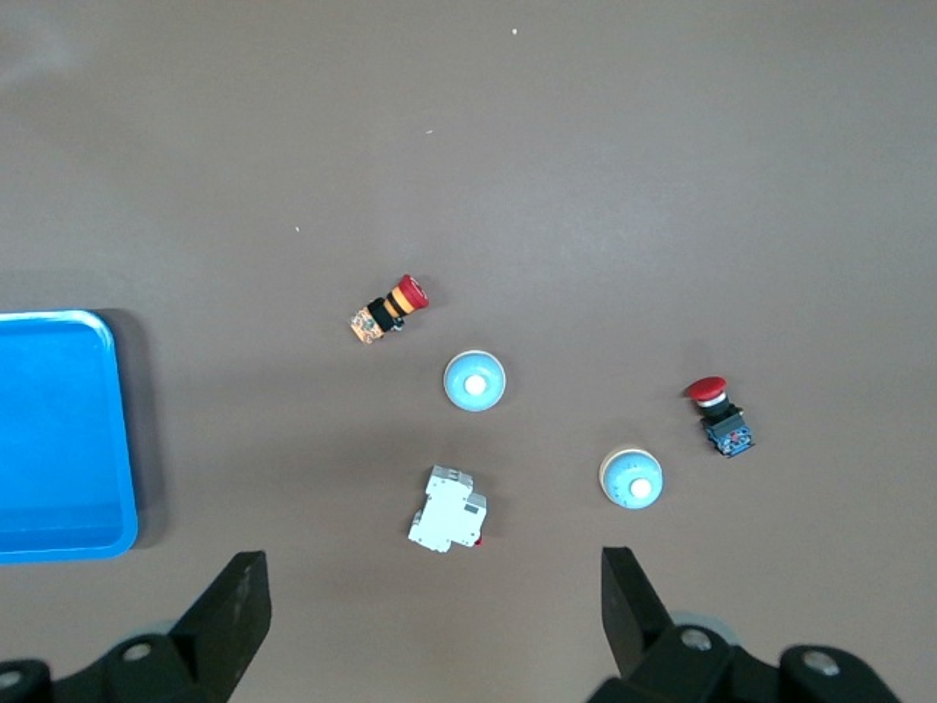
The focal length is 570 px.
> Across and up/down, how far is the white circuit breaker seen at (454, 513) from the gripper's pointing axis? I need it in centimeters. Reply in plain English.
To center the white circuit breaker seen at (454, 513) on the tool axis, the gripper moves 0.3 centimeters left and 14.9 centimeters down.
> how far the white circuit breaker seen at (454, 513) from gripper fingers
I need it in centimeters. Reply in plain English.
The white circuit breaker seen at (454, 513) is 42.5 centimeters away.
